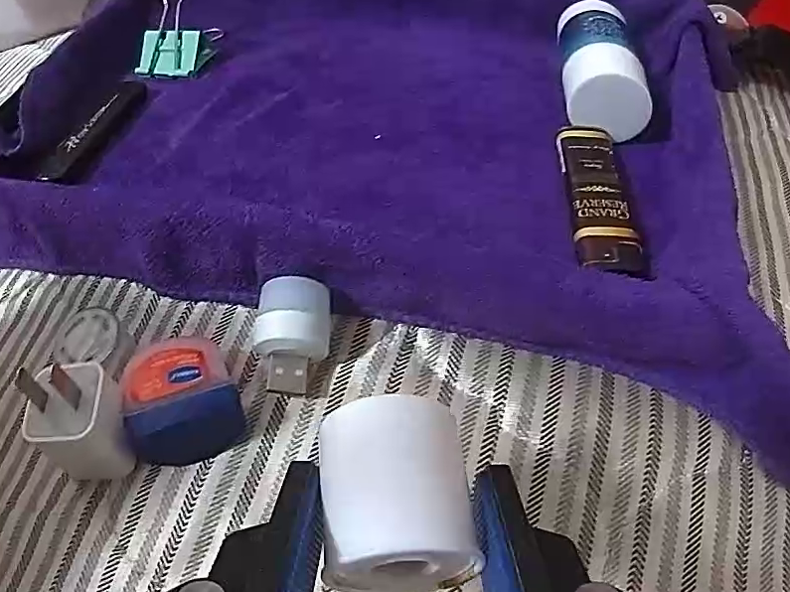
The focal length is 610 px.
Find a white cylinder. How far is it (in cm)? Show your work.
Pixel: (395, 491)
Edges: (323, 506), (466, 483)
Size in the image = √((466 - 323)² + (506 - 483)²) = 145 px
True size ≈ 2.6 cm
Distance from the camera = focal length × true size / size in the image = 610 × 2.6 / 145 = 10.9 cm
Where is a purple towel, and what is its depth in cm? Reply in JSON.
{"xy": [373, 123], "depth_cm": 25.7}
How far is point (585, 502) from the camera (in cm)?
16.0
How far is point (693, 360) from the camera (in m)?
0.159
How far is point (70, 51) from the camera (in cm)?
28.2
